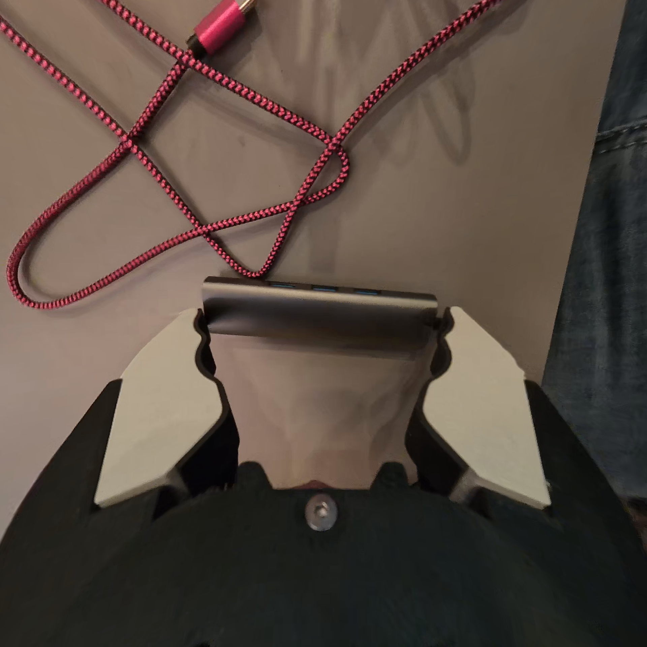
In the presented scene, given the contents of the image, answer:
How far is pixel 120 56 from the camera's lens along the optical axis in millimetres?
105

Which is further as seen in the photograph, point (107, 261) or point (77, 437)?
point (107, 261)

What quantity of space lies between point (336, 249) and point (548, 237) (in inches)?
3.98

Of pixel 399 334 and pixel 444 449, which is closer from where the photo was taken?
pixel 444 449

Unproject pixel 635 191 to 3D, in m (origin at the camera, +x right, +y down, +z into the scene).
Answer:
(0.164, -0.069, 0.143)

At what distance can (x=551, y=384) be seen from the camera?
0.176 m

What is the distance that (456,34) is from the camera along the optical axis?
102 mm

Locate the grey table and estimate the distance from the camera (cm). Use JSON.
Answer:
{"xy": [437, 210], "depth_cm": 12.5}

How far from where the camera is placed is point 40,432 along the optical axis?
17.6 cm

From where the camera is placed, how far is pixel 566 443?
64mm

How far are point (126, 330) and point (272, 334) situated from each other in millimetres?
85

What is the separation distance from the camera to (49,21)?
0.102 metres

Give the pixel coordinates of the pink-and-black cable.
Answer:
(175,168)

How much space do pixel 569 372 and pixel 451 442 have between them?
164 mm

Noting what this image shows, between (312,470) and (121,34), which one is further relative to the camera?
(312,470)

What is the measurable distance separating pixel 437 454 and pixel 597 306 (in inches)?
6.69

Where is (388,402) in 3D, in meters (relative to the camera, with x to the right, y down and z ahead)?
(0.040, 0.048, 0.166)

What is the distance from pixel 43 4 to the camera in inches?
3.93

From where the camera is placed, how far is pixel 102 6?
0.328 ft
